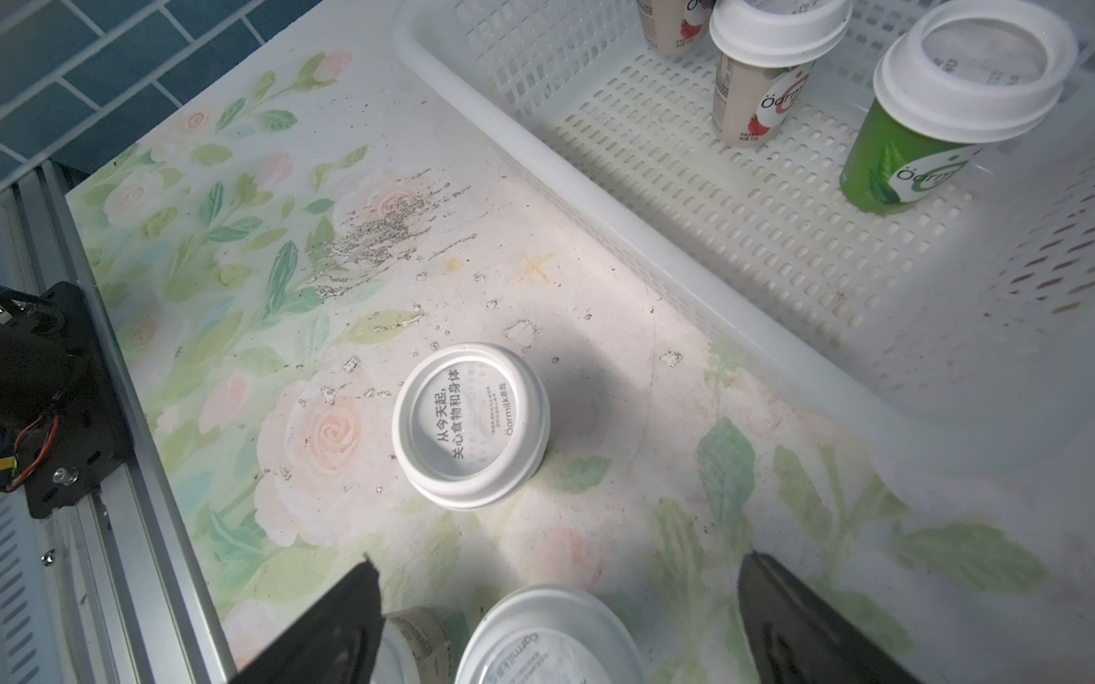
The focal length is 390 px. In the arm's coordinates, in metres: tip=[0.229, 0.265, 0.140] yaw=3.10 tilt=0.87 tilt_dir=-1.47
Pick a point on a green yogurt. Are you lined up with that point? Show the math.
Green yogurt: pixel (959, 64)
Spot straight below the gripper: (591, 548)
Error right in the picture: about 0.185 m
Error up in the picture: about 0.201 m
Picture right, in the arm's axes = (cos(yaw), sin(yaw)) = (cos(3.10), sin(3.10)) = (-0.999, 0.042)
Picture up, in the arm's axes = (-sin(yaw), cos(yaw)) = (-0.042, -0.999)
Move = error right * picture right + error up * picture up = 0.185 * (-0.999, 0.042) + 0.201 * (-0.042, -0.999) = (-0.193, -0.193) m
Goal = tip + move = (0.229, 0.265) + (-0.193, -0.193) = (0.036, 0.072) m
Distance to move = sqrt((-0.193)^2 + (-0.193)^2) = 0.273 m
Lined up (within 0.02 m)? 0.273 >= 0.02, so no
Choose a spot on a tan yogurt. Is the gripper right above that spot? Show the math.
Tan yogurt: pixel (754, 89)
Spot straight below the gripper: (591, 548)
Error right in the picture: about 0.106 m
Error up in the picture: about 0.234 m
Picture right, in the arm's axes = (cos(yaw), sin(yaw)) = (cos(3.10), sin(3.10)) = (-0.999, 0.042)
Picture up, in the arm's axes = (-sin(yaw), cos(yaw)) = (-0.042, -0.999)
Move = error right * picture right + error up * picture up = 0.106 * (-0.999, 0.042) + 0.234 * (-0.042, -0.999) = (-0.116, -0.229) m
Goal = tip + move = (0.229, 0.265) + (-0.116, -0.229) = (0.113, 0.036) m
Distance to move = sqrt((-0.116)^2 + (-0.229)^2) = 0.257 m
Lined up (within 0.02 m)? 0.257 >= 0.02, so no
